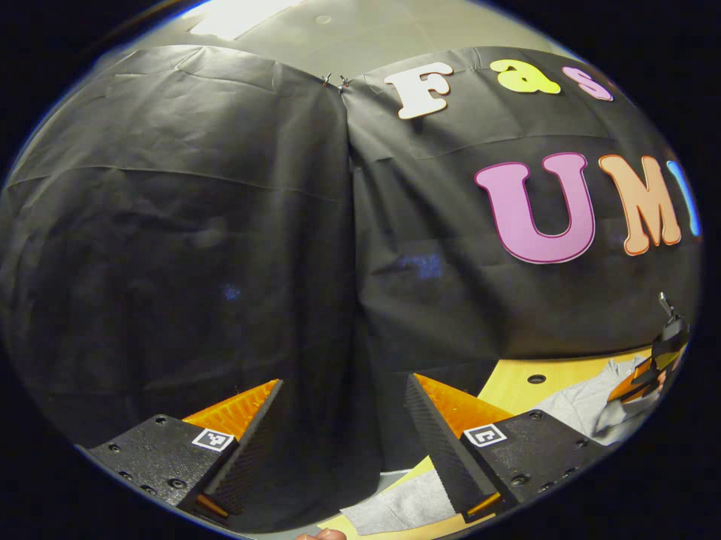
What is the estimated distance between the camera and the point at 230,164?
0.361m

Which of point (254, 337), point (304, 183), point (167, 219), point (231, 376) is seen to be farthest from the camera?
point (304, 183)

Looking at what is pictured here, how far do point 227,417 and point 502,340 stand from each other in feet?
2.429

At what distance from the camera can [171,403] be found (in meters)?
0.217

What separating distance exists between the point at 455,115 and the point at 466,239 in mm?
454

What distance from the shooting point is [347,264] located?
643mm

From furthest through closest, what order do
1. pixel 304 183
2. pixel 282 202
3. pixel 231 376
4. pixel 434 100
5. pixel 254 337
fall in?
pixel 434 100, pixel 304 183, pixel 282 202, pixel 254 337, pixel 231 376

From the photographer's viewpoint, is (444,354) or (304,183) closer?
(304,183)

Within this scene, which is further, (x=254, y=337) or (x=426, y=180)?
(x=426, y=180)

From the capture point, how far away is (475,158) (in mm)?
563

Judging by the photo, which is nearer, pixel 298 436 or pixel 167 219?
pixel 167 219

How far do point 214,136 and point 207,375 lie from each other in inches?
19.07

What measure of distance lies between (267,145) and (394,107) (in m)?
0.528

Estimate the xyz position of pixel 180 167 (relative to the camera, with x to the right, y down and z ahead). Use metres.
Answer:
(-0.291, -0.196, 0.279)

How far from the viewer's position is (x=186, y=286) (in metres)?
0.284

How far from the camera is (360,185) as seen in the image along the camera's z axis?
71.0cm

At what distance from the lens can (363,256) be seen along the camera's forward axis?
714 mm

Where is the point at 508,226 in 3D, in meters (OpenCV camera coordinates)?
(0.398, -0.131, 0.547)

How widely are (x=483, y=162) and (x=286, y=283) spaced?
0.627 m

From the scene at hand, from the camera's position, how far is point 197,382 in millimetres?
266

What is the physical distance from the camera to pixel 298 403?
423 millimetres

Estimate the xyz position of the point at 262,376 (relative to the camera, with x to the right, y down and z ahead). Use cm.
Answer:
(-17.3, 21.8, 36.8)

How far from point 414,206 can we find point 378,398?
69.9 cm
